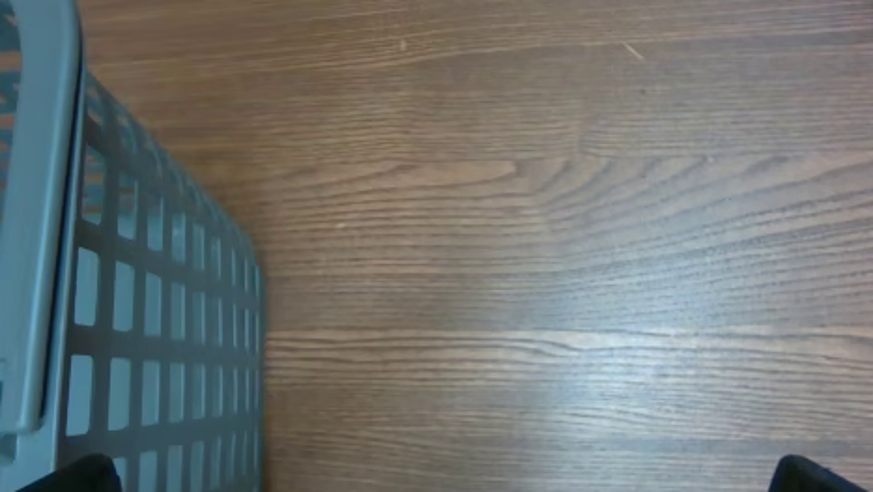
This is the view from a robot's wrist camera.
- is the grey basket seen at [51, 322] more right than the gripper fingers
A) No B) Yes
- A)
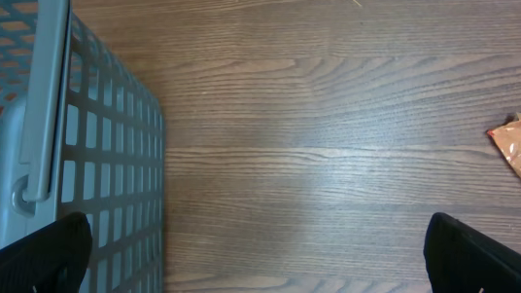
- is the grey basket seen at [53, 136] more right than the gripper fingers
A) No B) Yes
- A)
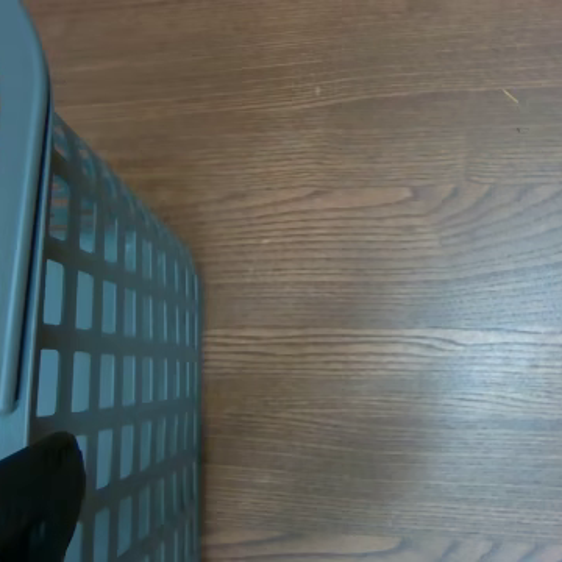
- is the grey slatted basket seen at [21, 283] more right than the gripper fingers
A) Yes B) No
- B)
